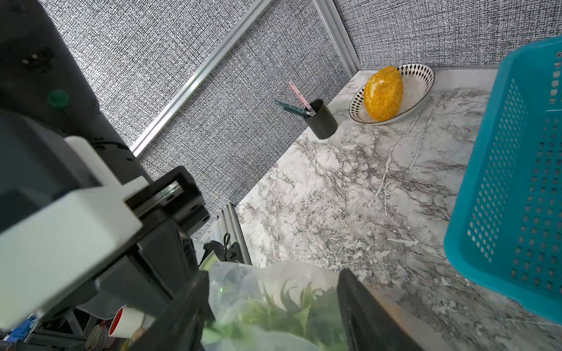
- With respect to the gripper, is the teal basket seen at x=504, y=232 located on the left or on the right? Return JSON.
- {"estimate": "right"}
- I need the approach-axis distance from the fingertips to the teal basket. Report lengths in metres. Return JSON.
- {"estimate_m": 0.15}
